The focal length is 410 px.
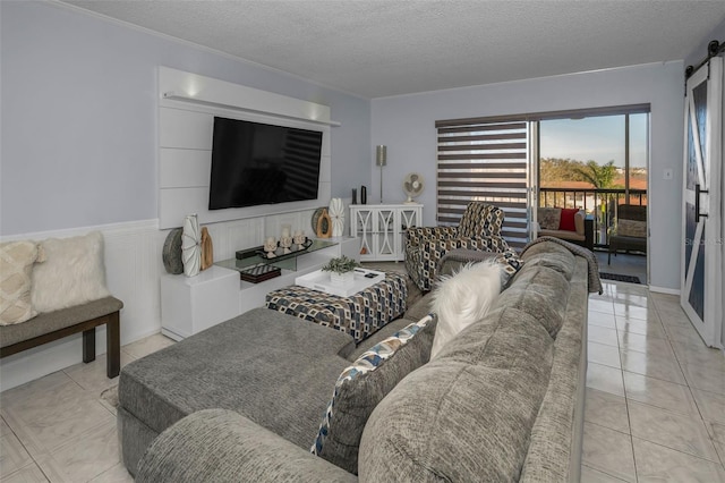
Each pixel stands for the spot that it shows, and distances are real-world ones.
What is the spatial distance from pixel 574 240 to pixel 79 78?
20.9 ft

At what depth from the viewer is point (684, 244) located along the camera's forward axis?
4.00 metres

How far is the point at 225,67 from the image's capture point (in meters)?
3.93

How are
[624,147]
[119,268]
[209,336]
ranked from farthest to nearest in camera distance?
[624,147] > [119,268] > [209,336]

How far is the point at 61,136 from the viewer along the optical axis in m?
2.81

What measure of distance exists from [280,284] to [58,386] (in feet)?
5.91

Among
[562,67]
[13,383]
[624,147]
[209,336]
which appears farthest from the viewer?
[624,147]

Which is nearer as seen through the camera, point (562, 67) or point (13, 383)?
point (13, 383)

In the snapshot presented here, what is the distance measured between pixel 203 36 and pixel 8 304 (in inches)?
94.7

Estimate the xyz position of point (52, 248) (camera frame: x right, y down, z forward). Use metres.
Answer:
(-1.97, 0.05, 2.62)

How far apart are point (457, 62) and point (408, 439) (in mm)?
4277

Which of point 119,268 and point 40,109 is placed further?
point 119,268

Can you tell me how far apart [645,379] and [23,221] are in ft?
13.6

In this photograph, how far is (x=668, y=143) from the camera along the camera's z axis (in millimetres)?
4371

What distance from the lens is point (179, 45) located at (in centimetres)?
351

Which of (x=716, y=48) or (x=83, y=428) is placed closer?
(x=83, y=428)

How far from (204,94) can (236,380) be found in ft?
9.47

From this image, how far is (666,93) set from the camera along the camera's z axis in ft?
14.3

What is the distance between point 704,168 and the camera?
3377mm

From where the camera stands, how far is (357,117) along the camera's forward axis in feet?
19.5

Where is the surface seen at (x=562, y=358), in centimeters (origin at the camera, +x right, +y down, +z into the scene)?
(54, 32, 112)

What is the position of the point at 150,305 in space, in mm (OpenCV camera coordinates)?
(-1760, 530, 3430)

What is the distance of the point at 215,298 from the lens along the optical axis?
10.9ft
